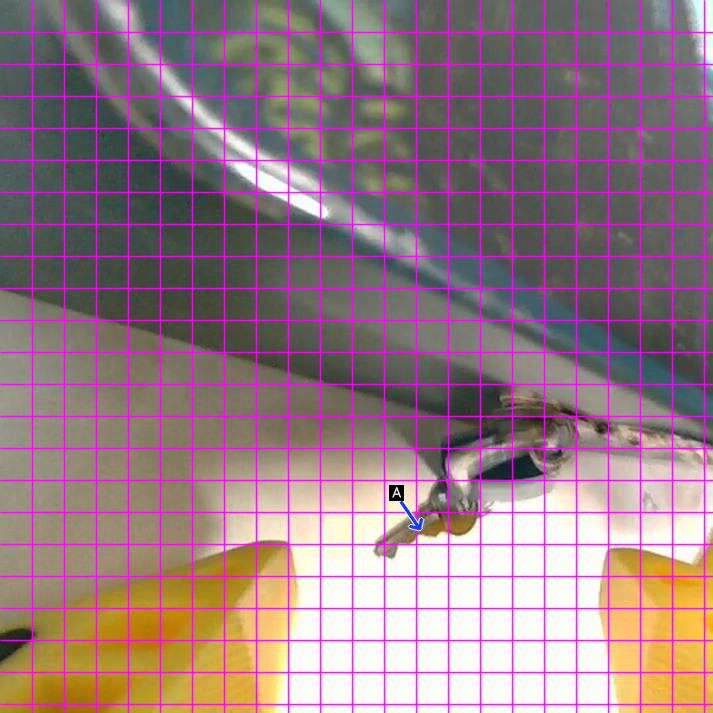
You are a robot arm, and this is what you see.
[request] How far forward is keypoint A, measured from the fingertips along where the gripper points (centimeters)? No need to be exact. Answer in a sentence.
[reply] That'd be 3 cm.
